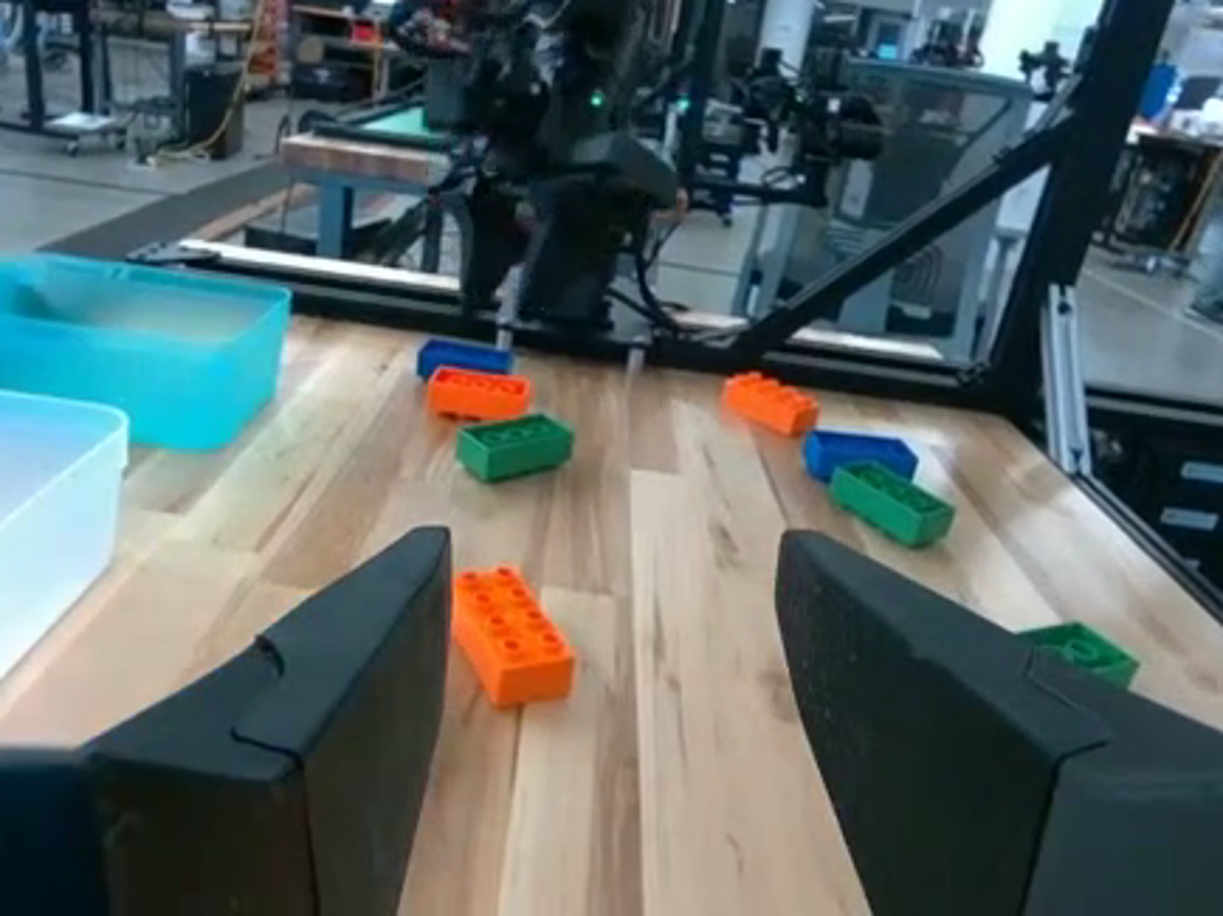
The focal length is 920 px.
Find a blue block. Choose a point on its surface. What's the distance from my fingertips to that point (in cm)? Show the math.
Where the fingertips would meet: at (632, 576), depth ≈ 11.0 cm
Blue block: at (838, 449), depth ≈ 58.0 cm
Forward = object depth - fingertip depth = 58.0 - 11.0 = 47.0 cm
Right of the fingertips ≈ 17.5 cm
Down from the fingertips ≈ 0.2 cm
Total distance = sqrt(forward^2 + right^2 + down^2) = sqrt(47.0^2 + 17.5^2 + 0.2^2) = 50.2 cm
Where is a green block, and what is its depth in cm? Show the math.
Location: (874, 494)
Opposite edges: (834, 471), (944, 535)
Apparent size = sqrt((944 - 834)^2 + (535 - 471)^2) = 127 px
Real size ≈ 7.1 cm
Depth = focal length * real size / apparent size = 920 * 7.1 / 127 = 51.4 cm
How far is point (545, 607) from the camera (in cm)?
41.9
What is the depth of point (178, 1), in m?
4.226
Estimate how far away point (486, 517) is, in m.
0.488
